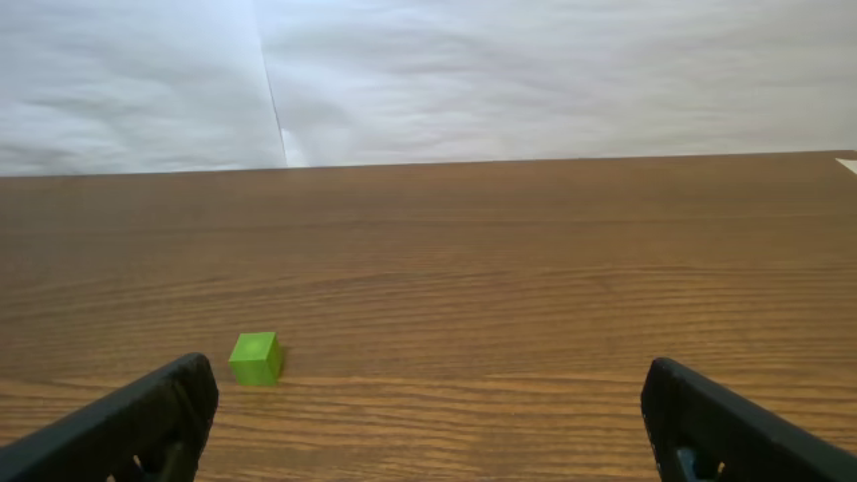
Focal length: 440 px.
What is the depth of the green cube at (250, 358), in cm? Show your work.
Real span: about 3.7 cm
Opposite edges: (229, 358), (283, 358)
Span in the image = 283 - 229 = 54 px
Depth = focal length * real span / span in the image = 440 * 3.7 / 54 = 30.1 cm
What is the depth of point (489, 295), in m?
0.389
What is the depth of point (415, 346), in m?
0.342
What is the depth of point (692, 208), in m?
0.496
